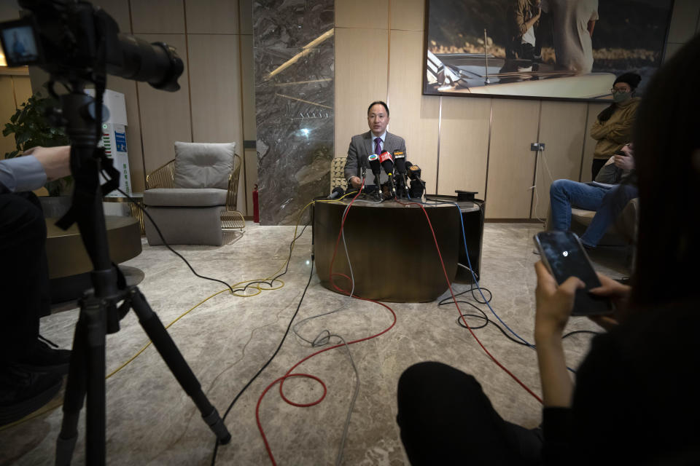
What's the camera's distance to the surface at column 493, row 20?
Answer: That's 373.0 cm.
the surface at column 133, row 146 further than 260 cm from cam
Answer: yes
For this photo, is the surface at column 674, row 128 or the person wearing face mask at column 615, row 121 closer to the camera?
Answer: The surface at column 674, row 128 is closer to the camera.
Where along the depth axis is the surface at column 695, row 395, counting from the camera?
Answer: Close to 53.1 cm.
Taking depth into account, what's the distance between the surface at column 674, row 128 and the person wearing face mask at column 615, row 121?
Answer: It comes to 315.6 cm.
